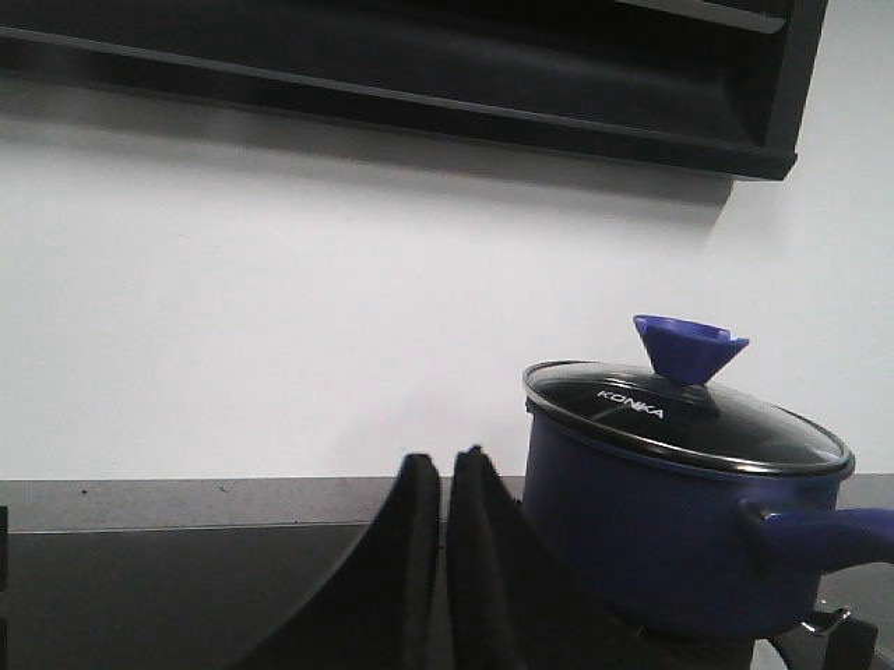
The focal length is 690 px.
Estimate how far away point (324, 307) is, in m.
0.580
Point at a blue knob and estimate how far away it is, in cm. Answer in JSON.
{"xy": [689, 346], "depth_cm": 35.2}
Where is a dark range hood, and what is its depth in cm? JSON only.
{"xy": [418, 70], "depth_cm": 51.8}
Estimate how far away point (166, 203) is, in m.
0.530
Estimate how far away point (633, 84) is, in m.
0.577
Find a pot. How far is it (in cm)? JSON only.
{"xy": [658, 522], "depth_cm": 31.1}
